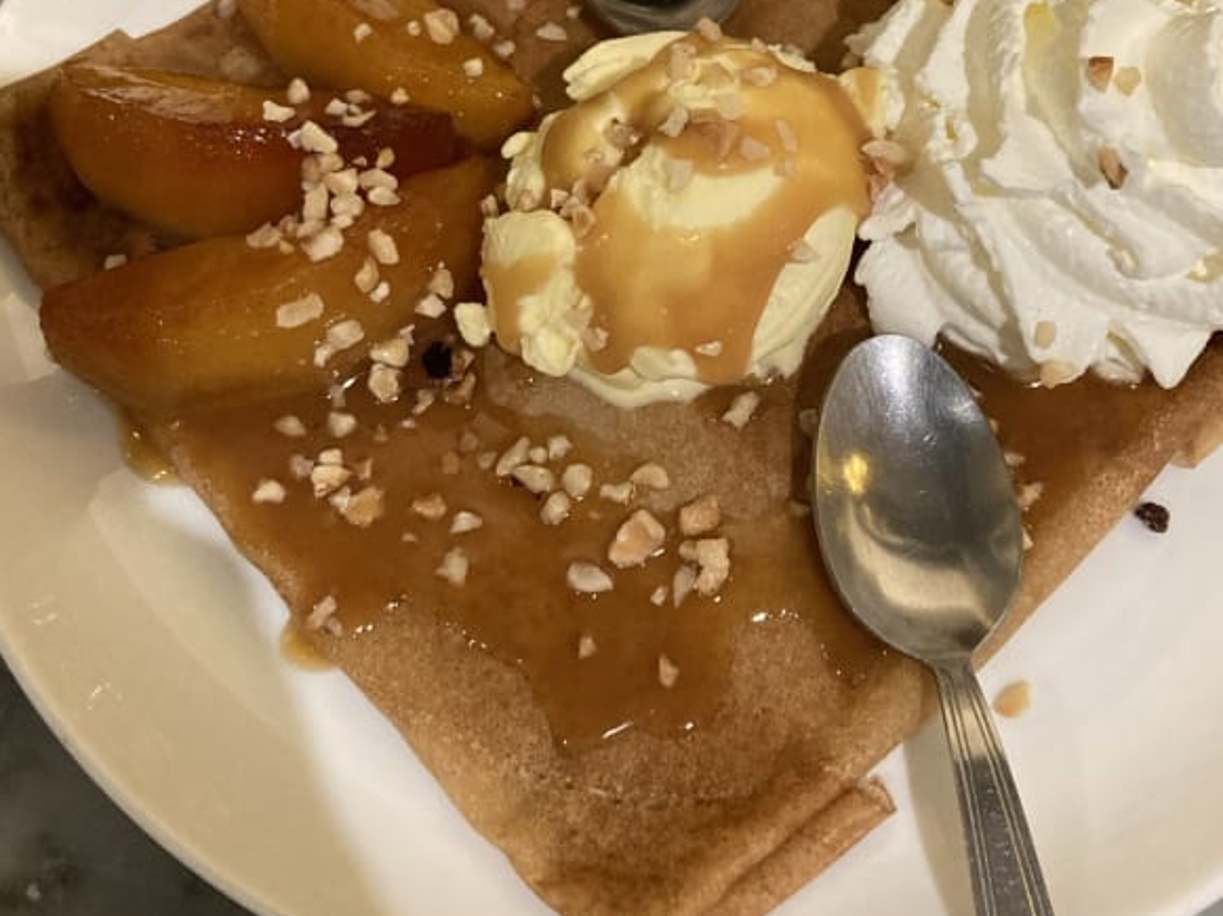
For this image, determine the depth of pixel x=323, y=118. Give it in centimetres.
41.0 centimetres from the camera.
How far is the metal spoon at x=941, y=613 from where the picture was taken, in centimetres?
37.3 centimetres or so.
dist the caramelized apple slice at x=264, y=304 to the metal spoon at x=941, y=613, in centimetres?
Just about 12.7 centimetres.
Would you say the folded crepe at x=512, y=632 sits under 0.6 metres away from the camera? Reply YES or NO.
YES
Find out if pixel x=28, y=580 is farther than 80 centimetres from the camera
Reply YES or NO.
NO
